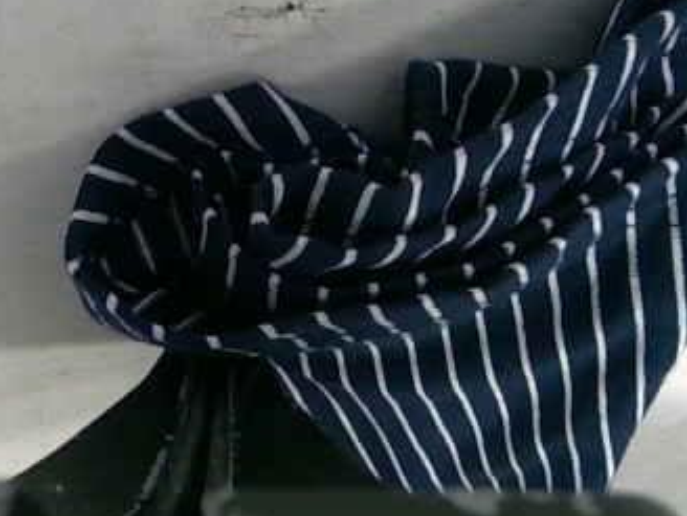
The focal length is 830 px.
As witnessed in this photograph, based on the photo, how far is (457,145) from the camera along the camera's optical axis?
0.13 meters

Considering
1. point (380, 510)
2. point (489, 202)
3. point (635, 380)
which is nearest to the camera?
point (380, 510)

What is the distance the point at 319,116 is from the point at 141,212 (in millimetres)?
29

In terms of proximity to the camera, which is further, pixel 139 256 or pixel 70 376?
pixel 70 376

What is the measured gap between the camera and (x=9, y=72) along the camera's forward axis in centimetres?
9.7

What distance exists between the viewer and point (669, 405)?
0.28 metres

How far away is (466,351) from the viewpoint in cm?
15.0

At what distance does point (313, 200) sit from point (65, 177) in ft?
0.12

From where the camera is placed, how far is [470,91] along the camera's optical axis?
0.413ft

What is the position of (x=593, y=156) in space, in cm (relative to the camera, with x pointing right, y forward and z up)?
(3.9, 13.3, 1.6)

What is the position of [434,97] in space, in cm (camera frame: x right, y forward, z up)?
(1.3, 12.4, 2.4)

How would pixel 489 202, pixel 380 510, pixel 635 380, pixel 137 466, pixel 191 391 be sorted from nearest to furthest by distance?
pixel 380 510, pixel 137 466, pixel 191 391, pixel 489 202, pixel 635 380

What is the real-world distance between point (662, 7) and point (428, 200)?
0.05 meters

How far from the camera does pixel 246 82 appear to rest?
0.372 feet

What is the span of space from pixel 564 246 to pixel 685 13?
3.9 cm

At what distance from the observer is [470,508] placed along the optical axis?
0.113ft

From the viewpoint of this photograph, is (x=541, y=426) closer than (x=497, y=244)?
No

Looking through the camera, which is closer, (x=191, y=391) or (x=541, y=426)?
(x=191, y=391)

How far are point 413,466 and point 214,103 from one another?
9.2 centimetres

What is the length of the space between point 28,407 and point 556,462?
109 millimetres

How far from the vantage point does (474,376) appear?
0.507 feet

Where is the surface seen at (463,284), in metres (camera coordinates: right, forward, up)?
(0.019, 0.134, -0.004)

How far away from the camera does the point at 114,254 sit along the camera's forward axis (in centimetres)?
11.8
